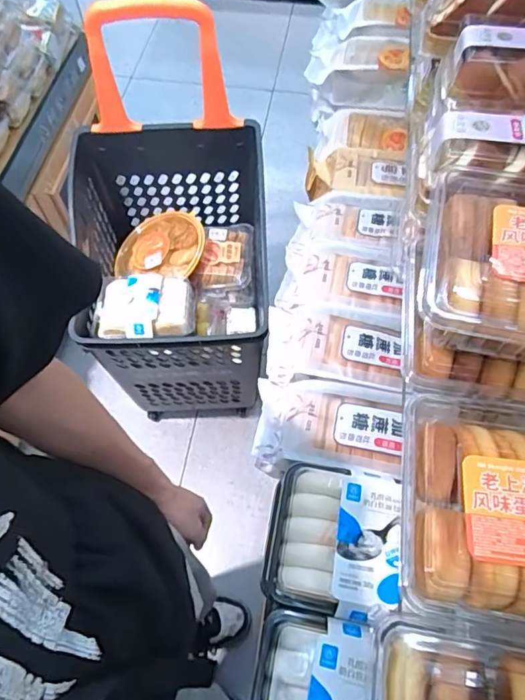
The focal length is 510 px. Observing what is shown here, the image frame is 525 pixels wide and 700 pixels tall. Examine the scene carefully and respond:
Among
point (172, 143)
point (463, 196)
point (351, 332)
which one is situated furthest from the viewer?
point (172, 143)

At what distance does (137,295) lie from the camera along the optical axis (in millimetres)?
991

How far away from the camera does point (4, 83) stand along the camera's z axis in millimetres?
1048

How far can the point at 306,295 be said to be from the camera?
0.72 meters

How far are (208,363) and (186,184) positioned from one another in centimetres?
39.8

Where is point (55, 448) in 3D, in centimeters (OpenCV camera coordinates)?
(-17.5, 8.3, 42.9)

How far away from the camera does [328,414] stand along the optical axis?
25.61 inches

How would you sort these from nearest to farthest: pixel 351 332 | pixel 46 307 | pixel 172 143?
pixel 46 307 < pixel 351 332 < pixel 172 143

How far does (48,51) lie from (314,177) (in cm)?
73.2

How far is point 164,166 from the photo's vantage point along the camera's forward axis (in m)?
1.06

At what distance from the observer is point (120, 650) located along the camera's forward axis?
1.180ft

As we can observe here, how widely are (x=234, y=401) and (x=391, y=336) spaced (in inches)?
25.19

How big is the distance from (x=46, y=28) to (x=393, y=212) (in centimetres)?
95.9

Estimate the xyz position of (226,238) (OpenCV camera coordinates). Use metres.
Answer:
(-0.084, -0.260, 1.165)

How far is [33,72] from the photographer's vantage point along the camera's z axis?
43.52 inches

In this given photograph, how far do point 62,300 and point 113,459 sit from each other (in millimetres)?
189

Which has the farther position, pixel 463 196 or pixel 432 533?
pixel 463 196

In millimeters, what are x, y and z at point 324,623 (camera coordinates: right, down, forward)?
(66, 291, 547)

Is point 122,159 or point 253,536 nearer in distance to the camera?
point 122,159

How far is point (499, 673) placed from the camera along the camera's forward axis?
30.6cm

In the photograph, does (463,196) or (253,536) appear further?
(253,536)

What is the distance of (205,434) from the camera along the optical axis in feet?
4.43

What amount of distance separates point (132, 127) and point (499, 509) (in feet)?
3.13
